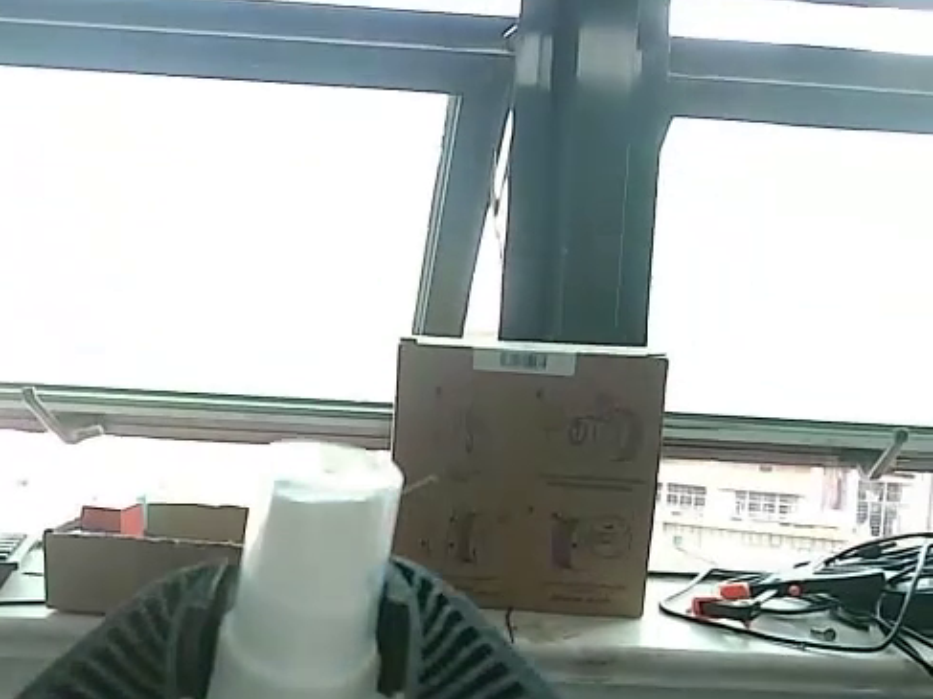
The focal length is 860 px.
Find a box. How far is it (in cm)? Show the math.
Pixel: (525, 445)
Opposite edges: (514, 607), (533, 343)
Size in the image = sqrt((533 - 514)**2 + (607 - 343)**2) = 265 px
Physical size ~ 18.3 cm
Distance = focal length * physical size / size in the image = 860 * 18.3 / 265 = 59.4 cm
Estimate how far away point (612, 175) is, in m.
0.763
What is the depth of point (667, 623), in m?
0.593
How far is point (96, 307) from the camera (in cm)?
95.5
